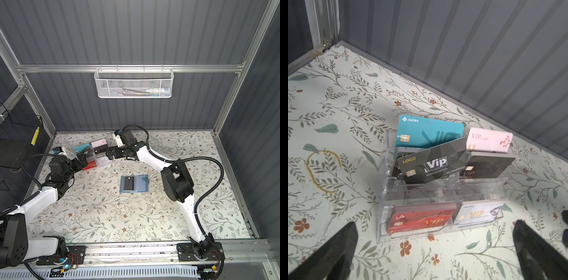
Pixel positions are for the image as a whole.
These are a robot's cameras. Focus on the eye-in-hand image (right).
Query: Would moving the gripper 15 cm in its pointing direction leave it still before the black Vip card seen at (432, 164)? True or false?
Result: False.
